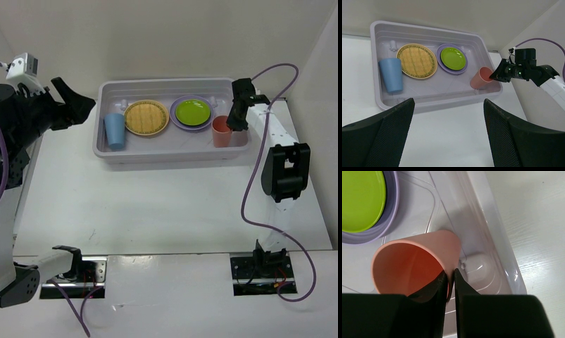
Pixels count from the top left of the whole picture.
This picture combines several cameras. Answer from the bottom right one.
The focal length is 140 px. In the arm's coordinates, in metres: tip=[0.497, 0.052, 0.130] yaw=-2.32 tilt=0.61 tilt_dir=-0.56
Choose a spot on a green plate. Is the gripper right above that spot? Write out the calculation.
Green plate: at (361, 198)
Where the gripper would land: (451, 270)
Offset right in the picture ≈ -0.169 m
Offset up in the picture ≈ 0.086 m
Picture right, in the arm's axes = (cos(yaw), sin(yaw)) = (cos(-2.32), sin(-2.32)) = (-0.681, -0.732)
Picture up, in the arm's axes = (-sin(yaw), cos(yaw)) = (0.732, -0.681)
Move = offset right * picture right + offset up * picture up = -0.169 * (-0.681, -0.732) + 0.086 * (0.732, -0.681) = (0.178, 0.065) m
Target = tip + move = (0.497, 0.052) + (0.178, 0.065) = (0.675, 0.117) m
Distance to move = sqrt(0.178^2 + 0.065^2) = 0.189 m
Lined up (within 0.02 m)? 0.189 >= 0.02, so no
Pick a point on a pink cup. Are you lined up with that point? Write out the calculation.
Pink cup: at (416, 258)
Where the gripper would land: (451, 270)
Offset right in the picture ≈ -0.060 m
Offset up in the picture ≈ -0.003 m
Picture right, in the arm's axes = (cos(yaw), sin(yaw)) = (cos(-2.32), sin(-2.32)) = (-0.681, -0.732)
Picture up, in the arm's axes = (-sin(yaw), cos(yaw)) = (0.732, -0.681)
Move = offset right * picture right + offset up * picture up = -0.060 * (-0.681, -0.732) + (-0.003) * (0.732, -0.681) = (0.039, 0.046) m
Target = tip + move = (0.497, 0.052) + (0.039, 0.046) = (0.536, 0.098) m
Distance to move = sqrt(0.039^2 + 0.046^2) = 0.060 m
Lined up (within 0.02 m)? 0.060 >= 0.02, so no
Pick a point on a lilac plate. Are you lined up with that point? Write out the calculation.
Lilac plate: at (382, 226)
Where the gripper would land: (451, 270)
Offset right in the picture ≈ -0.143 m
Offset up in the picture ≈ 0.039 m
Picture right, in the arm's axes = (cos(yaw), sin(yaw)) = (cos(-2.32), sin(-2.32)) = (-0.681, -0.732)
Picture up, in the arm's axes = (-sin(yaw), cos(yaw)) = (0.732, -0.681)
Move = offset right * picture right + offset up * picture up = -0.143 * (-0.681, -0.732) + 0.039 * (0.732, -0.681) = (0.126, 0.078) m
Target = tip + move = (0.497, 0.052) + (0.126, 0.078) = (0.623, 0.130) m
Distance to move = sqrt(0.126^2 + 0.078^2) = 0.148 m
Lined up (within 0.02 m)? 0.148 >= 0.02, so no
